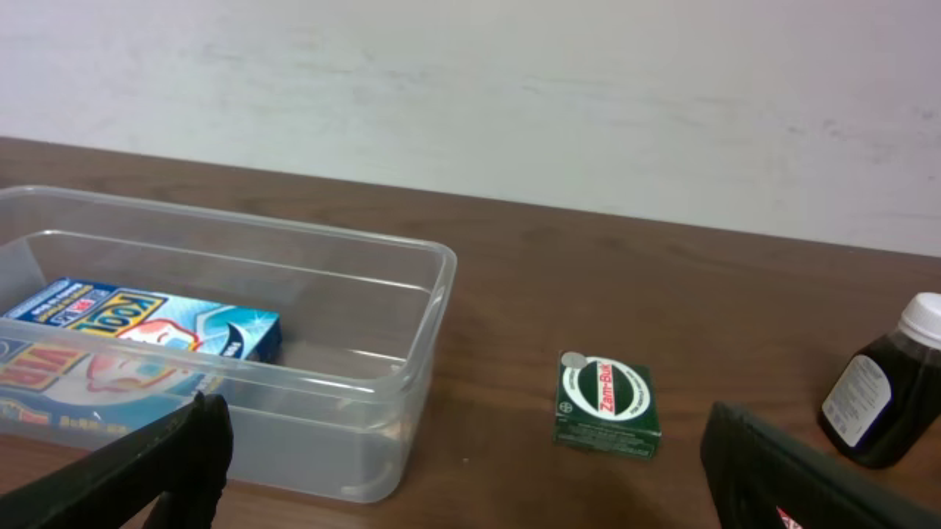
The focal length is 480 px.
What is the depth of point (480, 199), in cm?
61.8
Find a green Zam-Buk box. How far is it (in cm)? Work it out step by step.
Location: (606, 410)
Edges: (558, 396), (655, 413)
Apparent size = √((655 − 558)² + (413 − 396)²) = 98 px
Physical size ≈ 5.9 cm
Distance = focal length × physical size ÷ apparent size = 480 × 5.9 ÷ 98 = 28.9 cm
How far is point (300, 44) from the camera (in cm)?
55.1
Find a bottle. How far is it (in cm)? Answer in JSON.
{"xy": [879, 409], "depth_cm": 28.3}
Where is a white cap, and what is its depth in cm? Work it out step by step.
Location: (919, 324)
Edges: (919, 294), (919, 341)
Apparent size = 341 − 294 = 47 px
Physical size ≈ 2.7 cm
Distance = focal length × physical size ÷ apparent size = 480 × 2.7 ÷ 47 = 27.6 cm
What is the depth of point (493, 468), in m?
0.282
